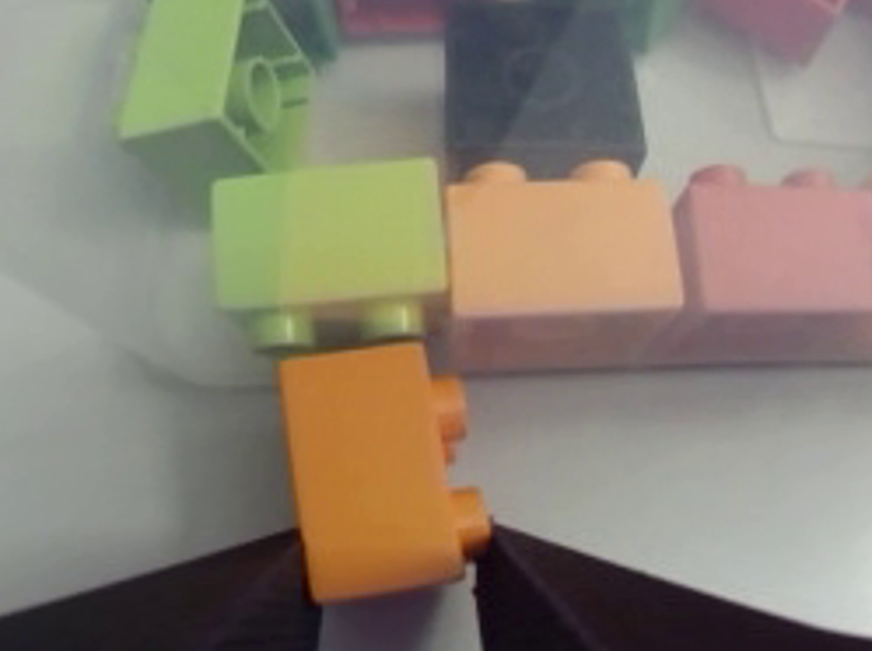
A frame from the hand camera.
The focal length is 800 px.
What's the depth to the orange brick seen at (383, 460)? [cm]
9.8 cm
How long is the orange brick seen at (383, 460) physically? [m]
0.031 m
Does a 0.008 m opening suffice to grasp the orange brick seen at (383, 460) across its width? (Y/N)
N
